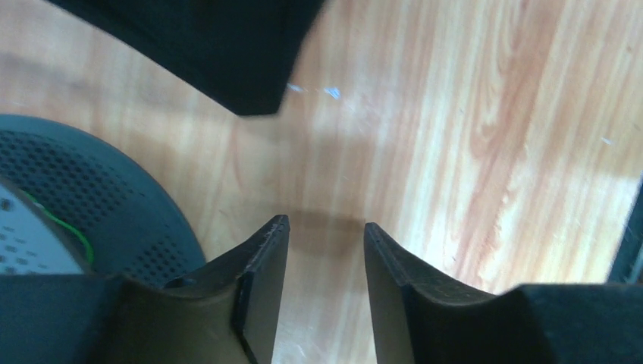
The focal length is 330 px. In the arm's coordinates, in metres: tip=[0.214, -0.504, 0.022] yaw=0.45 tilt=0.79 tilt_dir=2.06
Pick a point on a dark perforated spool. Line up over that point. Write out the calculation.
Dark perforated spool: at (97, 189)
Where the gripper would land: (326, 223)
Gap right in the picture ≈ -0.110 m
Gap up in the picture ≈ 0.013 m
Picture right, in the arm's axes = (cos(yaw), sin(yaw)) = (cos(0.45), sin(0.45)) = (0.900, 0.435)
Picture up, in the arm's axes = (-sin(yaw), cos(yaw)) = (-0.435, 0.900)
Move = gap right × picture right + gap up × picture up = -0.110 × (0.900, 0.435) + 0.013 × (-0.435, 0.900) = (-0.105, -0.036) m
New position = tip + move = (0.214, -0.504) + (-0.105, -0.036) = (0.109, -0.540) m
Length of the move = √((-0.105)² + (-0.036)²) = 0.111 m
Already lined up (within 0.02 m)? 0.111 ≥ 0.02, so no
